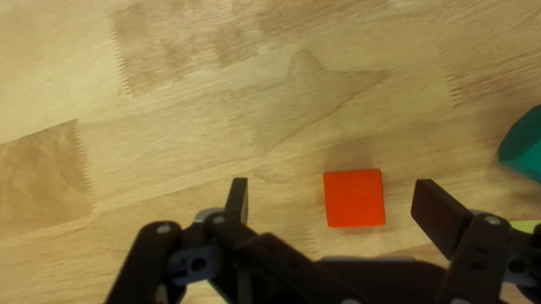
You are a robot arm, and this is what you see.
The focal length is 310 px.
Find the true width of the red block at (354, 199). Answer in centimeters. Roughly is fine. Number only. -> 3
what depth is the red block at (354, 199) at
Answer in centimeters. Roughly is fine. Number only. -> 18
